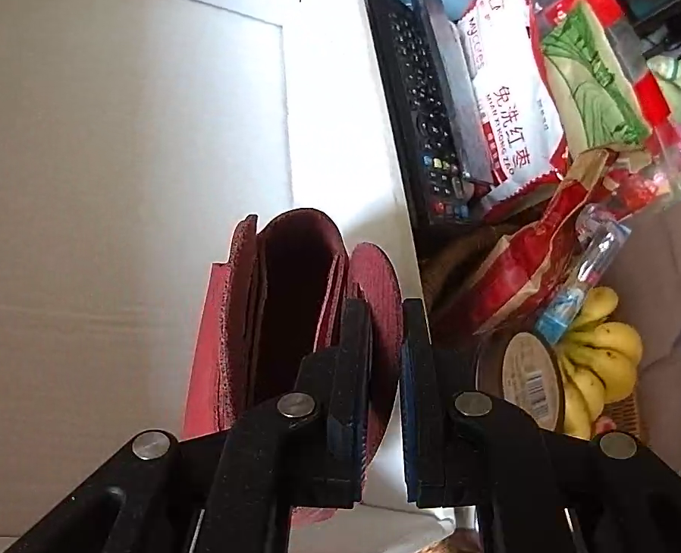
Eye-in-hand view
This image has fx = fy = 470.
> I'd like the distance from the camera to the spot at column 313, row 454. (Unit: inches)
About 3.1 in.
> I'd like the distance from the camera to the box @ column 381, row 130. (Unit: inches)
About 9.8 in.
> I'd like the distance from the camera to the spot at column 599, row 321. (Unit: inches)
About 16.1 in.
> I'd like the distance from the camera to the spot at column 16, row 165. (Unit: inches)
About 8.2 in.
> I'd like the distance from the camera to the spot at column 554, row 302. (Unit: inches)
About 13.5 in.
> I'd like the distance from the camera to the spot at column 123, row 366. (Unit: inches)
About 9.0 in.
